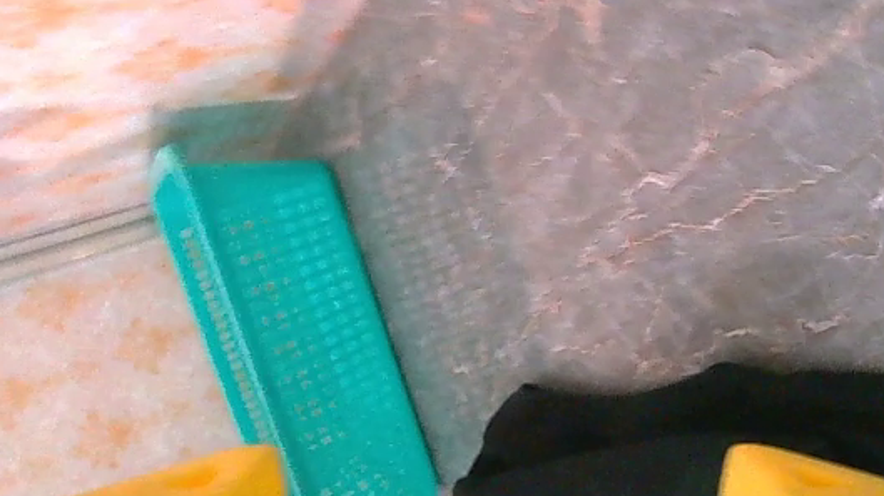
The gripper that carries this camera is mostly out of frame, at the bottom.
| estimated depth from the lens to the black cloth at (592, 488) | 25.0 cm |
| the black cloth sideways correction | right 3.4 cm |
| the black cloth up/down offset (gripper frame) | down 12.7 cm |
